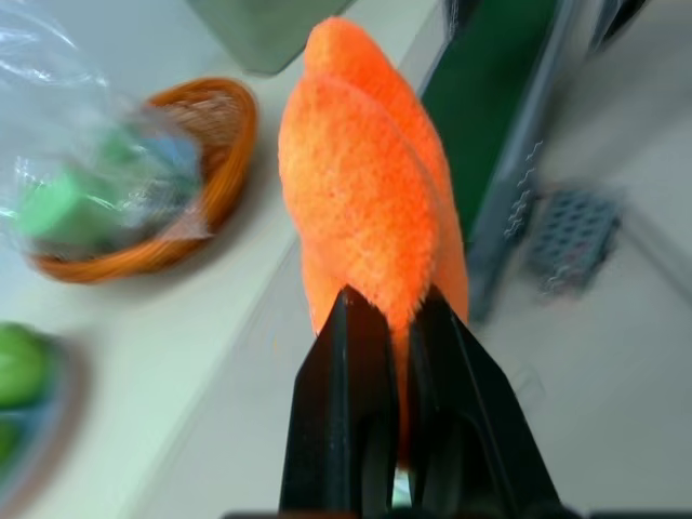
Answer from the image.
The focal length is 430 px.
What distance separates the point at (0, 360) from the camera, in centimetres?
Around 35.6 cm

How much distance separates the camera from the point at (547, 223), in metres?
Around 0.268 m

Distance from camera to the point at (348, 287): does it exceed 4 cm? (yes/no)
Yes

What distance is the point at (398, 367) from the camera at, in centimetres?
Around 7.1 cm

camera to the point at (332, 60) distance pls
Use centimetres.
Around 9.5 cm

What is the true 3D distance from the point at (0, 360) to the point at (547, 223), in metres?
Around 0.442 m

